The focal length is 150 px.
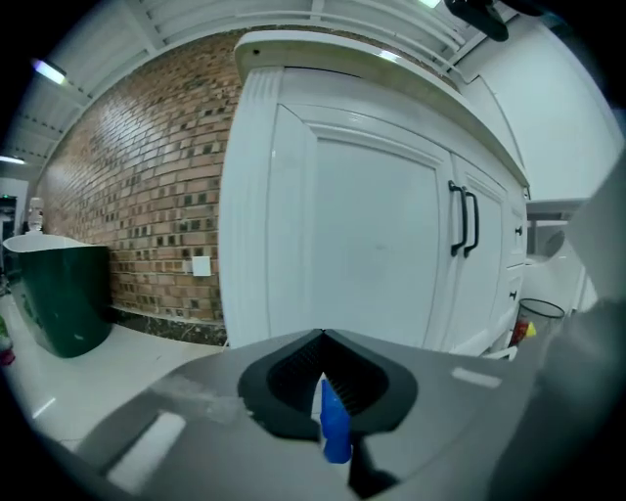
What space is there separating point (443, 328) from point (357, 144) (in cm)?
32.6

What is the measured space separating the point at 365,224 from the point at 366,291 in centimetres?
8.1

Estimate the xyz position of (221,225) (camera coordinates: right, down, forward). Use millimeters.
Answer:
(-99, -31, 135)

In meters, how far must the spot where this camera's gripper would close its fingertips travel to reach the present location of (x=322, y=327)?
0.070

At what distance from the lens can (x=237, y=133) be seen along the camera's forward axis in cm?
12.7

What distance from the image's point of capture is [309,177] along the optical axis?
0.147 meters

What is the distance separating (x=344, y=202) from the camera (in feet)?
0.523

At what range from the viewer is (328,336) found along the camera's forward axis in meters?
0.096

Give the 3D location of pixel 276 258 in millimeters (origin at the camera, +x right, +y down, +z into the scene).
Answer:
(-42, 3, 147)

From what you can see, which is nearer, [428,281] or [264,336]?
[264,336]

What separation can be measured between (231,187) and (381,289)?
21.1cm

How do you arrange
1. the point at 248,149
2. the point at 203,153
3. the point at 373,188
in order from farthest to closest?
the point at 203,153 → the point at 373,188 → the point at 248,149

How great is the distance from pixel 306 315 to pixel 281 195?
0.437 ft

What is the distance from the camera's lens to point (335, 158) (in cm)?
15.3

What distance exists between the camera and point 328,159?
15.1 centimetres

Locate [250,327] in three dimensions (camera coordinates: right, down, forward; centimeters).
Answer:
(-7.5, 8.1, 14.9)

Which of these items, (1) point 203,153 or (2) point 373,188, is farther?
(1) point 203,153

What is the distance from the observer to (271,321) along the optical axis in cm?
15.2

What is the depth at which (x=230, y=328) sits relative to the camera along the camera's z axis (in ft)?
0.474

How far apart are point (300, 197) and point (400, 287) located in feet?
0.557

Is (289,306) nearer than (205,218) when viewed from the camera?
Yes

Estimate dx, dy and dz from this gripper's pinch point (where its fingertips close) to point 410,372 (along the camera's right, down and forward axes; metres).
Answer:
(0.032, -0.003, -0.063)

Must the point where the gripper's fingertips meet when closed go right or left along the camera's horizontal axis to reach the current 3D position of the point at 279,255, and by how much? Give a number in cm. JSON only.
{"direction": "left", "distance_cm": 4.7}

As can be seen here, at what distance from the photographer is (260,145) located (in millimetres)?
133

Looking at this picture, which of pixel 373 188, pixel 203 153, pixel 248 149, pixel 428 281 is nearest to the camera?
pixel 248 149

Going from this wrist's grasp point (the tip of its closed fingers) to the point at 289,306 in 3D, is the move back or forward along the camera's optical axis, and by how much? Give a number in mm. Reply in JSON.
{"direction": "forward", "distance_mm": 44}

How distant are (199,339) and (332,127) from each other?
0.930 m
